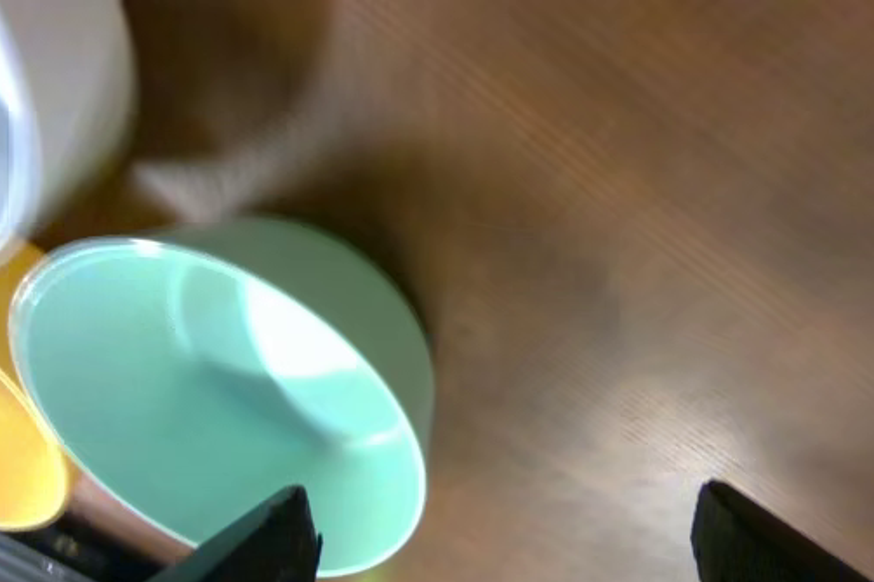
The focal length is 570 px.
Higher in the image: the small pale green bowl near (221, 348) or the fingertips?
the small pale green bowl near (221, 348)
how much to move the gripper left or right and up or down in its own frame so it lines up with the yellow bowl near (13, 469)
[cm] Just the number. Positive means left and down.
(20.9, 9.0)
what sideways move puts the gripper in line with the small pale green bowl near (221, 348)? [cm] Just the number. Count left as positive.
10.9
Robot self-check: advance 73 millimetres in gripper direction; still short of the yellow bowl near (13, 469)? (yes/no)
yes
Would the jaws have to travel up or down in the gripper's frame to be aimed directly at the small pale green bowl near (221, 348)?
down
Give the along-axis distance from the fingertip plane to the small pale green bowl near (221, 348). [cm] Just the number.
11.4
